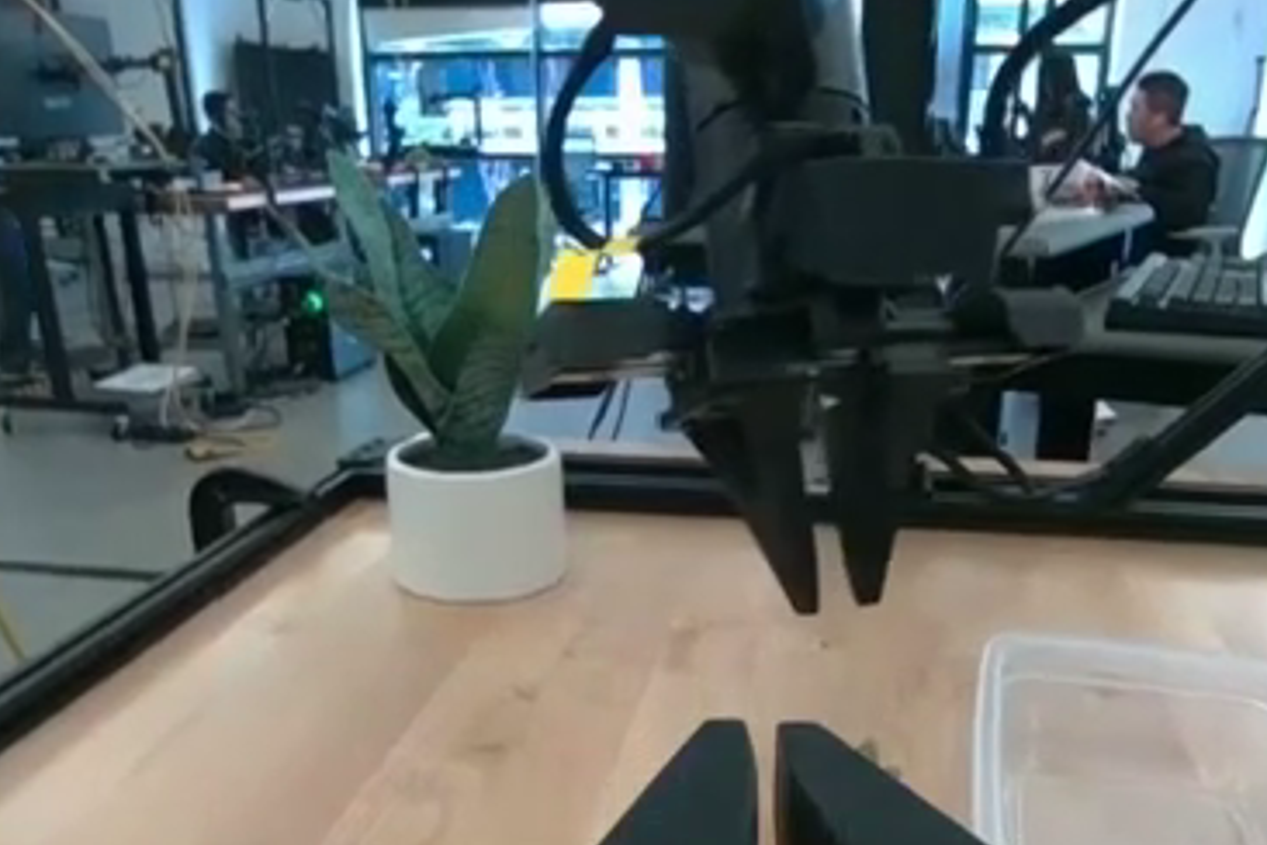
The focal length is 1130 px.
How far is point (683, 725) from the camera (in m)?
0.481
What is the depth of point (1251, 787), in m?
0.422
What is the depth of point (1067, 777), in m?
0.441
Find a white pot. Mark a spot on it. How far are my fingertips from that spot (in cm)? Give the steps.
Where the fingertips would meet: at (773, 781), depth ≈ 11.0 cm
White pot: at (479, 524), depth ≈ 59.0 cm
Forward = object depth − fingertip depth = 59.0 − 11.0 = 48.0 cm
Right of the fingertips ≈ -11.0 cm
Down from the fingertips ≈ -5.1 cm
Straight-line distance = √(forward² + right² + down²) = √(48.0² + (-11.0)² + (-5.1)²) = 49.5 cm
